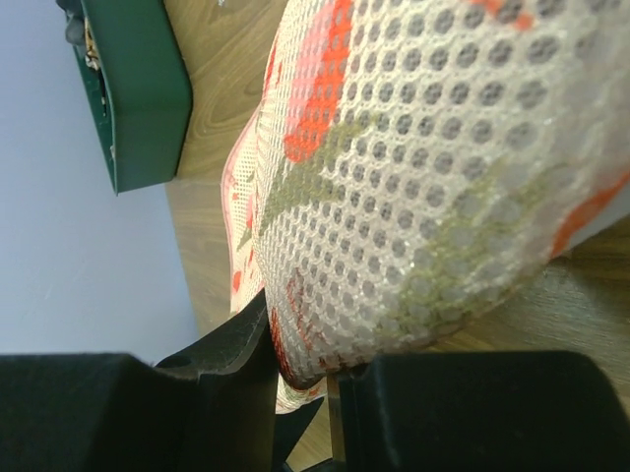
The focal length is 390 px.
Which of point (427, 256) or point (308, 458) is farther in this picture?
point (308, 458)

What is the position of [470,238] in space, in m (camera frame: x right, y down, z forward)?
(0.022, 0.000, 0.057)

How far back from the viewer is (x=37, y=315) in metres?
0.615

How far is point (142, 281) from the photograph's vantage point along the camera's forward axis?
2.278ft

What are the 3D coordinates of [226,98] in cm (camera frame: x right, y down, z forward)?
(-8.1, -12.4, 34.3)

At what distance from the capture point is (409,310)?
6.4 centimetres

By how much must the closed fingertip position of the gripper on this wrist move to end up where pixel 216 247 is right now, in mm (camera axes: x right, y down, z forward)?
(-120, -8, 329)

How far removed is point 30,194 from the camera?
0.595 metres

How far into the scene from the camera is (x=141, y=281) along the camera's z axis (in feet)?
2.274

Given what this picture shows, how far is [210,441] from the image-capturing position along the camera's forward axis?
5.5cm

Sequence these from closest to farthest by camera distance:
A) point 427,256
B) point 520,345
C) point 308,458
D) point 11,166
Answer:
1. point 427,256
2. point 520,345
3. point 308,458
4. point 11,166

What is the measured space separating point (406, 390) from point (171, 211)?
0.672 metres

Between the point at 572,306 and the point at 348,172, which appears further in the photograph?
the point at 572,306

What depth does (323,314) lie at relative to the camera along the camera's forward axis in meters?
0.079

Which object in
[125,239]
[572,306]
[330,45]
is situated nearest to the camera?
[330,45]

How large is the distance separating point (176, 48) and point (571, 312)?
43.7 centimetres

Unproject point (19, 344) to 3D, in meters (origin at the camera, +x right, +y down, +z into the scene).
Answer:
(-0.473, 0.169, 0.605)

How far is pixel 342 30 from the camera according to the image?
80 millimetres

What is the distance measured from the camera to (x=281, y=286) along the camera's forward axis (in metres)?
0.095

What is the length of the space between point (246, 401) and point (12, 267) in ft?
2.291

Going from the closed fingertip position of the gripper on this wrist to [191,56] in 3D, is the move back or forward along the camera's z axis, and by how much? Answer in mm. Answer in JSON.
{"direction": "forward", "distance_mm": 245}

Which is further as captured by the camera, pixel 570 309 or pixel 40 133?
pixel 40 133

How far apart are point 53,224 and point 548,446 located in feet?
2.412

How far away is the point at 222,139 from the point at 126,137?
12.3 centimetres

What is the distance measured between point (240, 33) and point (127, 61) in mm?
156

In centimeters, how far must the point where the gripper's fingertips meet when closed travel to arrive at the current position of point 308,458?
30.0

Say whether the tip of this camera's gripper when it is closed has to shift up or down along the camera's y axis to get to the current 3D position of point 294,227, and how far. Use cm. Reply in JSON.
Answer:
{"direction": "up", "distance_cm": 2.2}
